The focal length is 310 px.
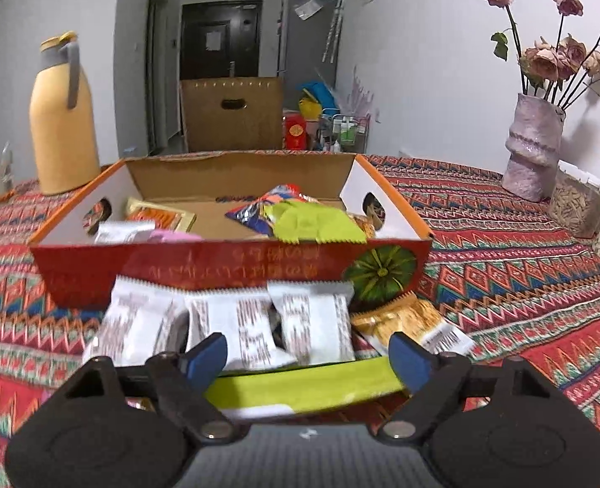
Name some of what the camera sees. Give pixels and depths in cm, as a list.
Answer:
- red box (225, 268): 20.9 cm
- orange pack (401, 319): 20.2 cm
- green pack (304, 389): 12.7 cm
- cloth (517, 255): 34.4 cm

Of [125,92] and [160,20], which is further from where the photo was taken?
[160,20]

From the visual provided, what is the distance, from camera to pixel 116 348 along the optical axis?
14.9 centimetres

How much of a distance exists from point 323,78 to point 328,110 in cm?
58.8

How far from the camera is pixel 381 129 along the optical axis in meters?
1.777

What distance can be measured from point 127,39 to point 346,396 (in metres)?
3.265

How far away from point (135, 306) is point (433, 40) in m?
1.499

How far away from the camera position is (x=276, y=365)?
6.45 inches

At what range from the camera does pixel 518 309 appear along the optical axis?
0.251 metres

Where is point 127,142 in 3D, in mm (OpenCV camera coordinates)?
(-1663, -1000, 2561)

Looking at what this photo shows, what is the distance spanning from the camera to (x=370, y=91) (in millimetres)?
1890

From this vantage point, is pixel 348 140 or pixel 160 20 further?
pixel 160 20

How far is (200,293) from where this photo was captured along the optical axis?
0.214 meters

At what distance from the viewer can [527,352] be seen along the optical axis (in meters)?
0.201

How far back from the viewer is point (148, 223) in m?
0.263

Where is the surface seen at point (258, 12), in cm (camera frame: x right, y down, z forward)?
(-64.3, -344.7, 365.6)

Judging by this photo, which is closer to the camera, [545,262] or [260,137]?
[545,262]

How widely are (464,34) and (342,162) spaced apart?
101.6cm
